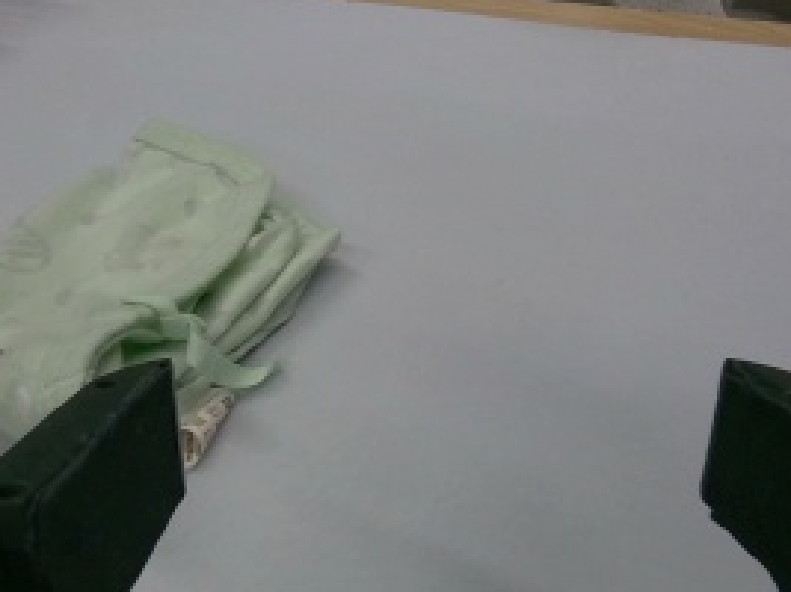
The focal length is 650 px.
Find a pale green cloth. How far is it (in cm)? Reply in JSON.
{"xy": [152, 267], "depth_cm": 20.1}
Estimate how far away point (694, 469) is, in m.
0.157
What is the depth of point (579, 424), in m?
0.169
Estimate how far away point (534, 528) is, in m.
0.150
